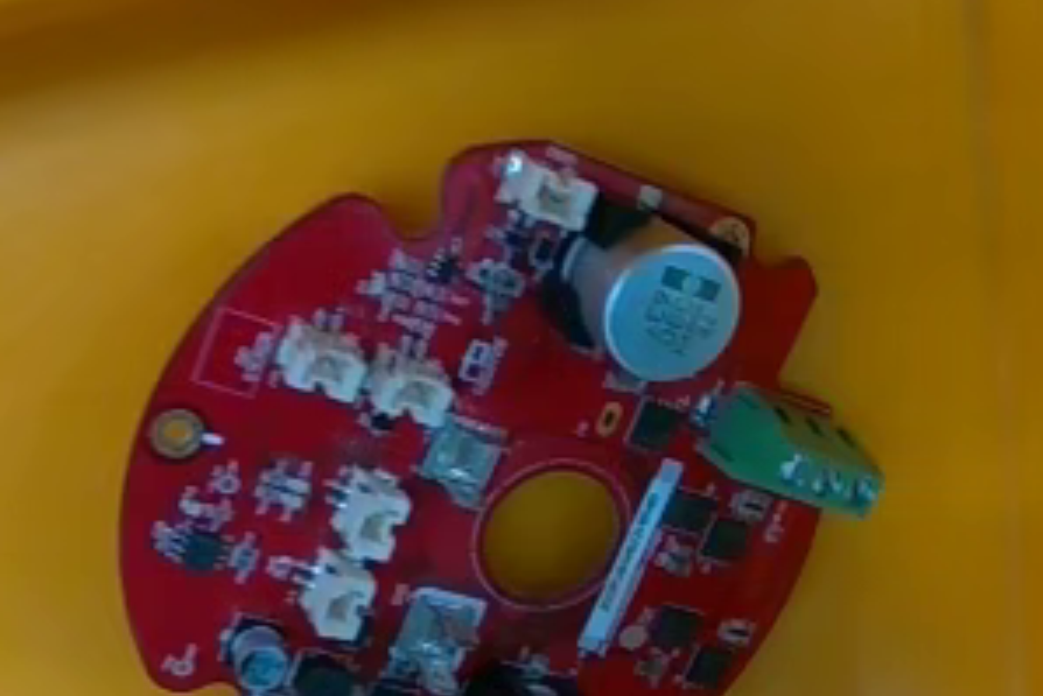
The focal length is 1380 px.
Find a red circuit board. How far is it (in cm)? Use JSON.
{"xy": [267, 477], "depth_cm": 16.2}
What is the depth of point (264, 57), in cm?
16.1
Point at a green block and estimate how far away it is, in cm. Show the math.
Location: (757, 438)
Endpoints: (713, 422), (879, 478)
Span in the image = √((879 − 713)² + (478 − 422)²) = 175 px
Physical span ≈ 2.0 cm
Distance from the camera = focal length × physical span ÷ span in the image = 1380 × 2.0 ÷ 175 = 15.8 cm
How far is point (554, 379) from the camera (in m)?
0.17
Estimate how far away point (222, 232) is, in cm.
16.7
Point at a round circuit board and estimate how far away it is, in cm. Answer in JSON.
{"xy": [327, 487], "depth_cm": 16.4}
